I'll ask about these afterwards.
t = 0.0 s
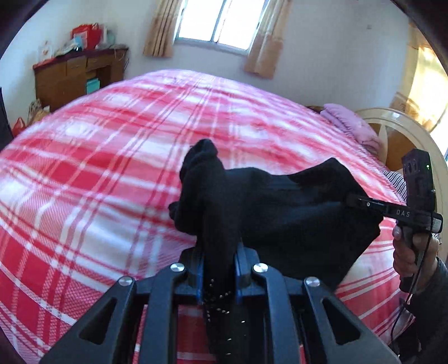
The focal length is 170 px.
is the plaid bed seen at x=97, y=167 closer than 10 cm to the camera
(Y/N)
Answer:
N
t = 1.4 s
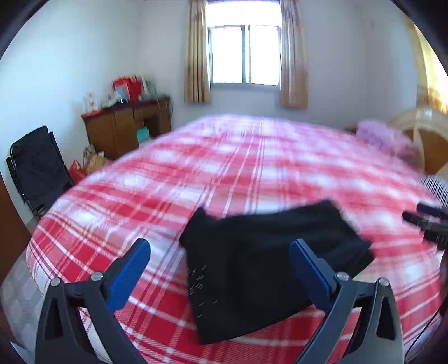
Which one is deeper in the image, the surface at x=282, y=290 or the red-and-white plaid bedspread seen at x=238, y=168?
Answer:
the red-and-white plaid bedspread seen at x=238, y=168
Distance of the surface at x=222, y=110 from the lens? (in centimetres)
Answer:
approximately 216.3 cm
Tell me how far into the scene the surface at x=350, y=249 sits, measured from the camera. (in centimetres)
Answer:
approximately 19.0 cm
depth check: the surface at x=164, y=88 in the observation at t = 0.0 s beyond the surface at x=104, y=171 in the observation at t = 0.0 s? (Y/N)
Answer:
Y
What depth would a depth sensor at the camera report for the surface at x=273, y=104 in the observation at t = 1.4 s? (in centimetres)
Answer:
approximately 194.3 cm
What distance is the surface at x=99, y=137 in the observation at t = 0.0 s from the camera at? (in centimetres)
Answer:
approximately 21.0 cm
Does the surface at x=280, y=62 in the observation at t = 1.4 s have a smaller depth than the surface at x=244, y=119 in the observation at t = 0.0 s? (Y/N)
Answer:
N
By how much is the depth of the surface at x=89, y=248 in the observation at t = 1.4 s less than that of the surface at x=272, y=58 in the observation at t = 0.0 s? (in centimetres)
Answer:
130.3 cm
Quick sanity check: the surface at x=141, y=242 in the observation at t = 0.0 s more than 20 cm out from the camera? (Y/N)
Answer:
N
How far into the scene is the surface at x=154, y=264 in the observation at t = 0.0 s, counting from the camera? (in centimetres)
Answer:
approximately 12.5 cm
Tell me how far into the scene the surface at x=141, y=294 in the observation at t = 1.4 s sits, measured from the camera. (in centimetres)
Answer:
approximately 17.1 cm
